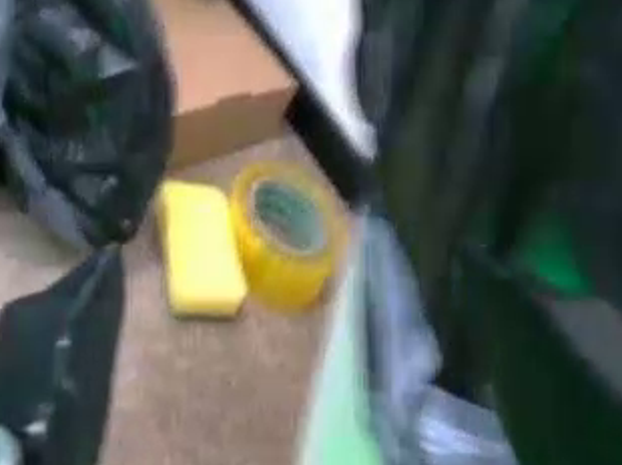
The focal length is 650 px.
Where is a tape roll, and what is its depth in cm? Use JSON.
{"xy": [281, 211], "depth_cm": 68.7}
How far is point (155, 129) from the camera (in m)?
0.554
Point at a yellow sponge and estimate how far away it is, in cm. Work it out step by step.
Position in the image: (201, 261)
Edge pixels: (164, 253), (236, 244)
Apparent size = √((236 - 164)² + (253 - 244)²) = 73 px
Real size ≈ 7.0 cm
Depth = focal length × real size / apparent size = 650 × 7.0 / 73 = 62.3 cm
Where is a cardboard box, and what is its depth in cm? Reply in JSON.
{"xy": [233, 95], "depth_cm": 71.0}
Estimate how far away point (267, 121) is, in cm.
77.1
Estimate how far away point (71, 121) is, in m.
0.537
